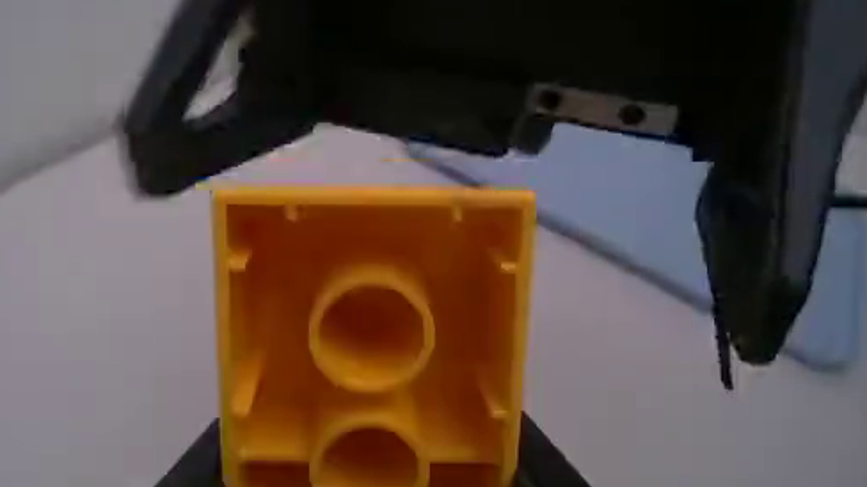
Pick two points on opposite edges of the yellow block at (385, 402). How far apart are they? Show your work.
Actual size ~ 3.0 cm
Opposite edges: (221, 402), (519, 402)
Size in pixels = 519 - 221 = 298 px
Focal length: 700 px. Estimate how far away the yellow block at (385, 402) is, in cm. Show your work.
Distance from the camera = focal length * actual size / size in pixels = 700 * 3.0 / 298 = 7.0 cm
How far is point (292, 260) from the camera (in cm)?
7.3
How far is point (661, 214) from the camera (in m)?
0.584
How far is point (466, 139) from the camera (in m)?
0.173
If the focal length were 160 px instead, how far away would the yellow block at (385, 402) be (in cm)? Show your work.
Distance from the camera = focal length * actual size / size in pixels = 160 * 3.0 / 298 = 1.6 cm
